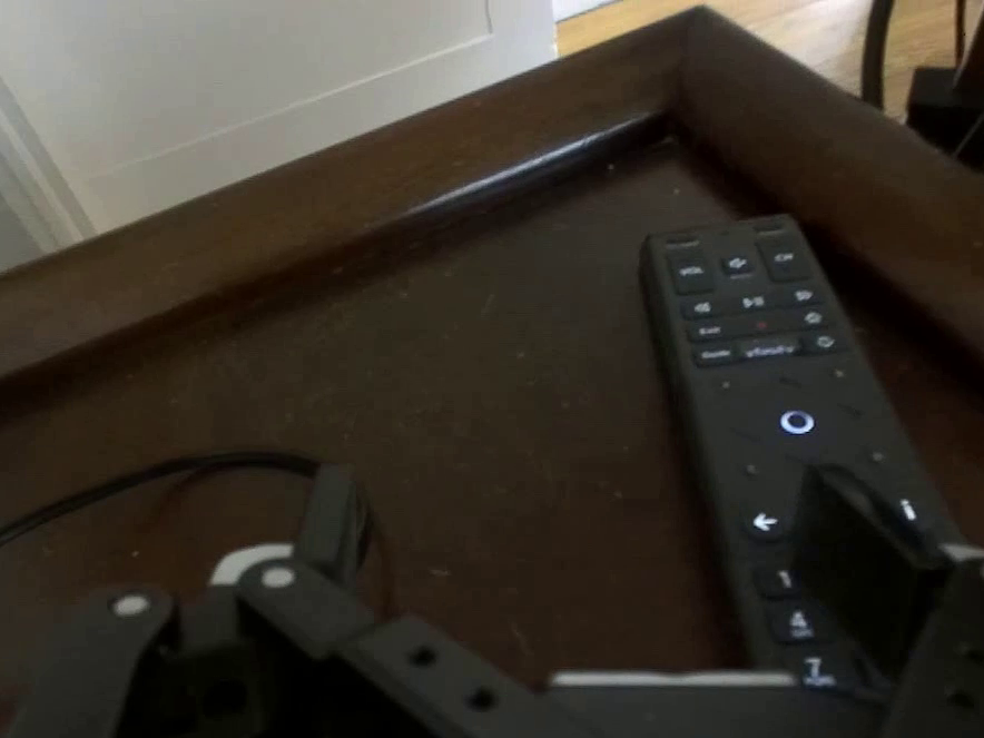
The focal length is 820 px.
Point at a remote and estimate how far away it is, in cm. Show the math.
Pixel: (783, 407)
Edge pixels: (699, 480), (897, 420)
Size in pixels = √((897 - 699)² + (480 - 420)²) = 207 px
Real size ≈ 4.4 cm
Distance = focal length · real size / size in pixels = 820 · 4.4 / 207 = 17.4 cm
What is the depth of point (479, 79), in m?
1.482
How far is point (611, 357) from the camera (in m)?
0.238
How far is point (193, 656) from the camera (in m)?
0.110
